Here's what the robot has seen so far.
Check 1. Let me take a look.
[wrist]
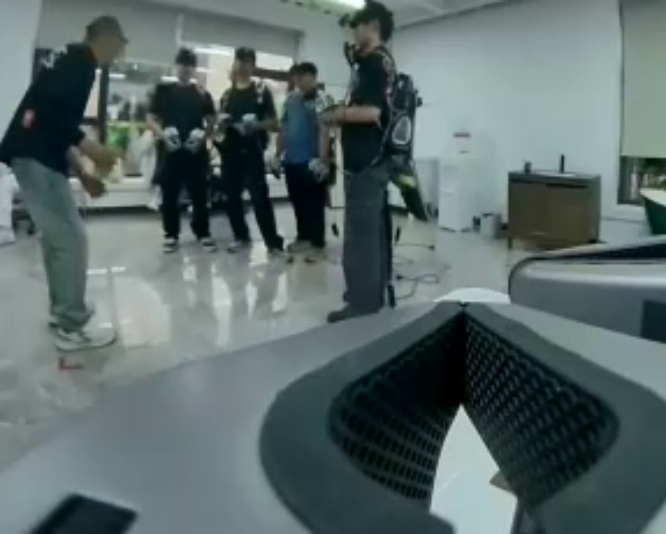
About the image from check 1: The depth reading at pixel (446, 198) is 3.67 m.
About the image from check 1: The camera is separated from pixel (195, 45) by 4.01 m.
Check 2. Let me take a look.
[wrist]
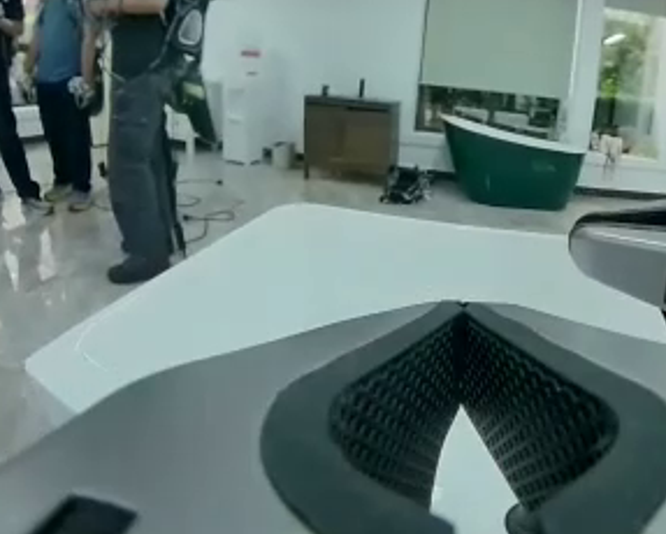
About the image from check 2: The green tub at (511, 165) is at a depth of 2.34 m.
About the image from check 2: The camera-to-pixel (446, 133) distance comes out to 2.58 m.
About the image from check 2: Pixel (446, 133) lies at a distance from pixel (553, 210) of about 1.10 m.
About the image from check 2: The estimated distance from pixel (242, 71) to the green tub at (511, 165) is 2.60 m.
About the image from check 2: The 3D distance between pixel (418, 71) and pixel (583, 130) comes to 1.77 m.
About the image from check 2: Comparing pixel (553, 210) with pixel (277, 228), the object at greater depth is pixel (553, 210).
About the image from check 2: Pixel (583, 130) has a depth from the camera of 2.60 m.
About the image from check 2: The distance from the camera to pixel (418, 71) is 2.89 m.
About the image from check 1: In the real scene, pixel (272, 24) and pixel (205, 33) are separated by 0.91 m, point to point.
